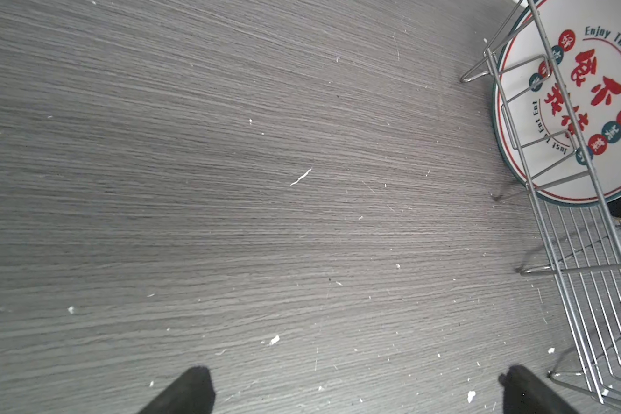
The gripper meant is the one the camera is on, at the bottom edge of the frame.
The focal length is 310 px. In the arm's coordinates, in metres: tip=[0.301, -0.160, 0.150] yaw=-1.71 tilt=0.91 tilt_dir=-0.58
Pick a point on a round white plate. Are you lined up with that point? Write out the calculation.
Round white plate: pixel (614, 25)
Going straight down, the gripper lands at: (250, 352)
Error right in the image ≈ 0.241 m
Error up in the image ≈ 0.238 m
Image right, in the arm's axes = (cos(yaw), sin(yaw)) = (cos(-1.71), sin(-1.71)) = (-0.139, -0.990)
Image up, in the arm's axes = (-sin(yaw), cos(yaw)) = (0.990, -0.139)
Move = error right × image right + error up × image up = 0.241 × (-0.139, -0.990) + 0.238 × (0.990, -0.139) = (0.202, -0.272) m
Goal = tip + move = (0.301, -0.160) + (0.202, -0.272) = (0.503, -0.432) m
Distance to move = √(0.202² + (-0.272)²) = 0.339 m
Lined up (within 0.02 m)? 0.339 ≥ 0.02, so no
